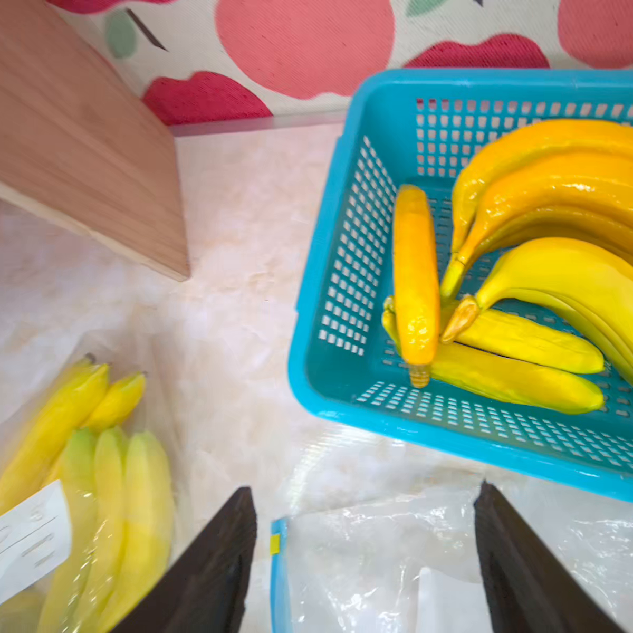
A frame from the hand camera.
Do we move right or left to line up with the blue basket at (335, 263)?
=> Easy: left.
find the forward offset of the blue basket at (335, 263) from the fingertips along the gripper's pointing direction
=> The blue basket at (335, 263) is 0.197 meters ahead.
